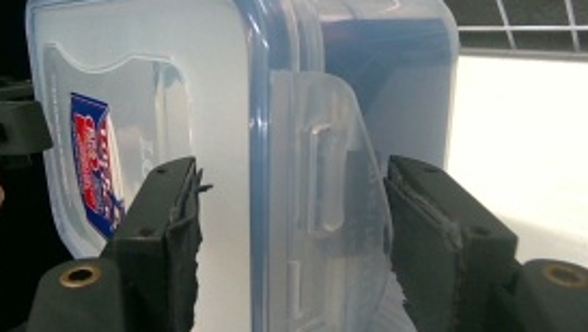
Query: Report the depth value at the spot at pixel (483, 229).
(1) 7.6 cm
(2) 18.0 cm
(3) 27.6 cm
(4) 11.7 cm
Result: 1
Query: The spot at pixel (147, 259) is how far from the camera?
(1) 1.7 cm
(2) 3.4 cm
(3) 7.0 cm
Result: 3
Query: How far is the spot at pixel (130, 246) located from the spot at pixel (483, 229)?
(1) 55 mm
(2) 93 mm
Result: 1
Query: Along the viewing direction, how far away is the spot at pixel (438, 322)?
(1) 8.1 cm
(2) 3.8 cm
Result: 1
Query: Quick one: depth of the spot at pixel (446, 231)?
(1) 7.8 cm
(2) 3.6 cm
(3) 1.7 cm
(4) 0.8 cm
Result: 1
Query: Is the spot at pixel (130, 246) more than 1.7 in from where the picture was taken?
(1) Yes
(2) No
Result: 1
